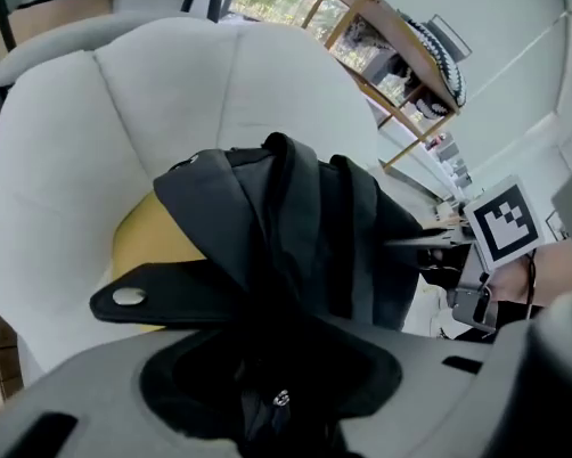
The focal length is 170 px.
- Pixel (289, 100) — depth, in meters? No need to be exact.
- 0.32 m
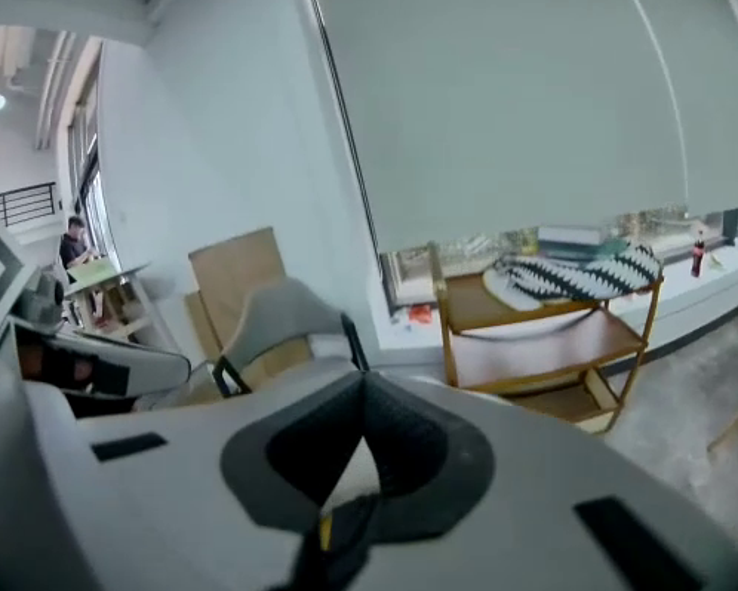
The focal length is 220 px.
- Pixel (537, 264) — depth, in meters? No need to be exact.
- 0.50 m
